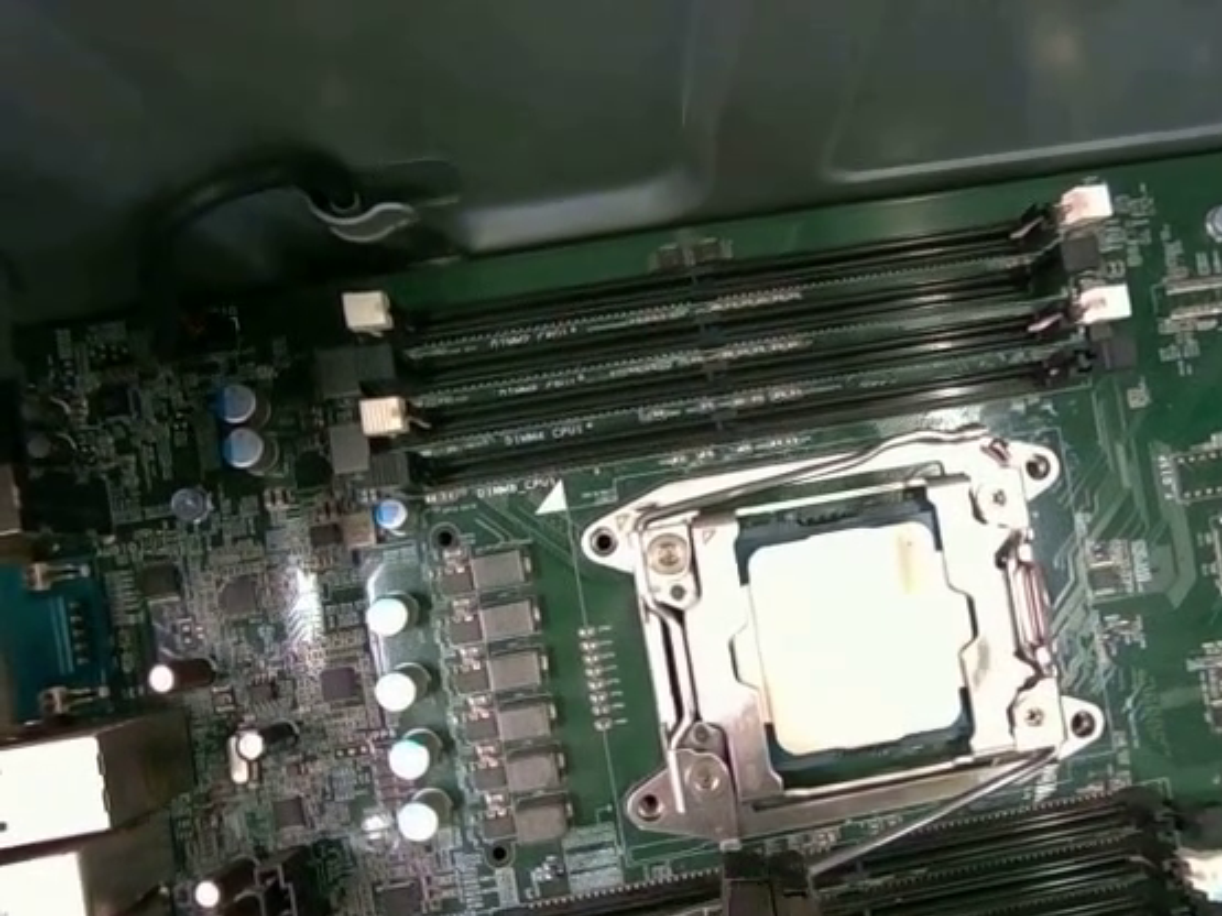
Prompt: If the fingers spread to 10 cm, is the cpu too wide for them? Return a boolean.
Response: False

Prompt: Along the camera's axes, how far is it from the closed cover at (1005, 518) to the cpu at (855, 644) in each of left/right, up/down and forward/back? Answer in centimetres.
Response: 3.2 left, 2.5 down and 0.5 back

